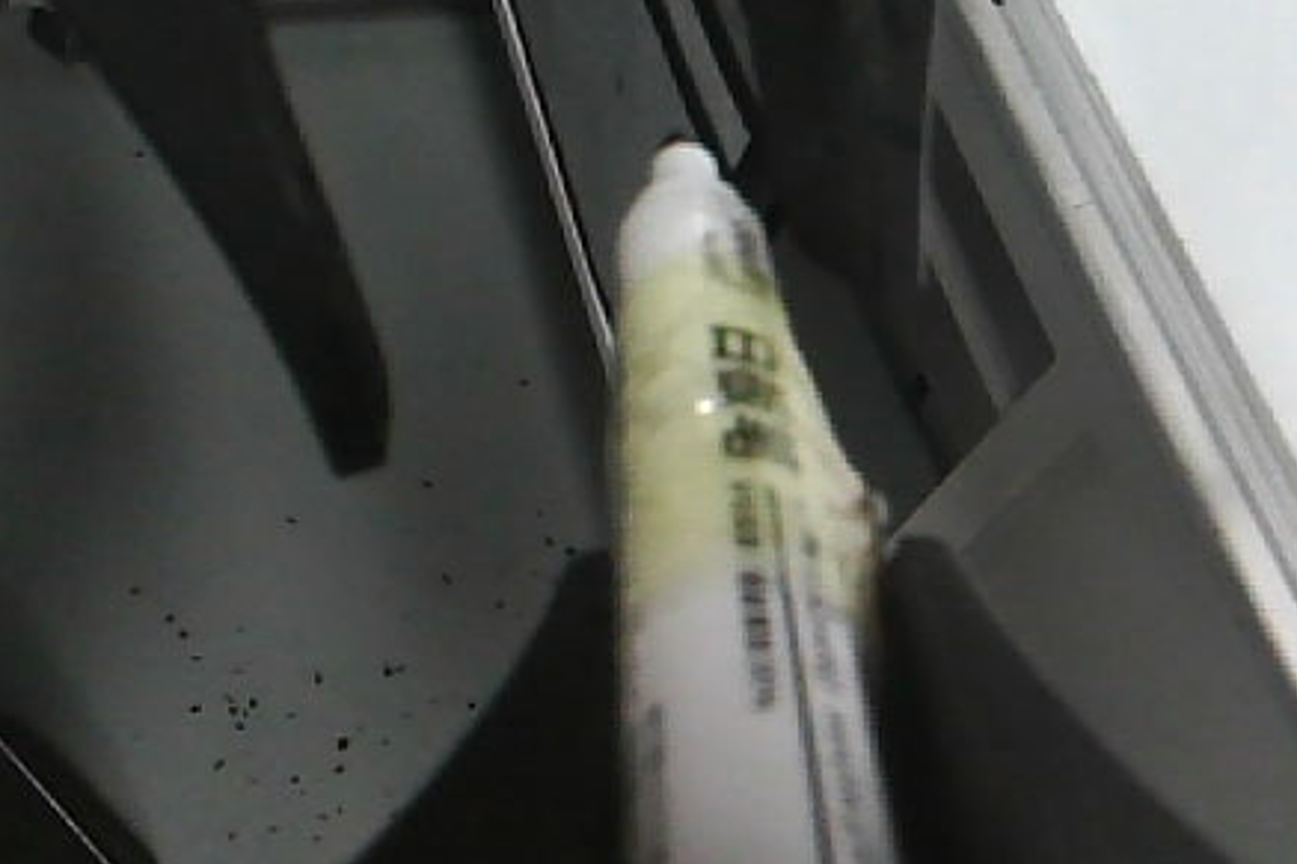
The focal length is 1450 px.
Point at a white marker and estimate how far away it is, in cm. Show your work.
Location: (746, 529)
Endpoints: (621, 585), (864, 572)
Span in the image = √((864 - 621)² + (585 - 572)²) = 243 px
Physical span ≈ 1.7 cm
Distance from the camera = focal length · physical span / span in the image = 1450 · 1.7 / 243 = 10.1 cm
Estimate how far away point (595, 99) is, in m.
0.704
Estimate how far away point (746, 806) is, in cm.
7.9
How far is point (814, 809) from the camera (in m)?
0.079
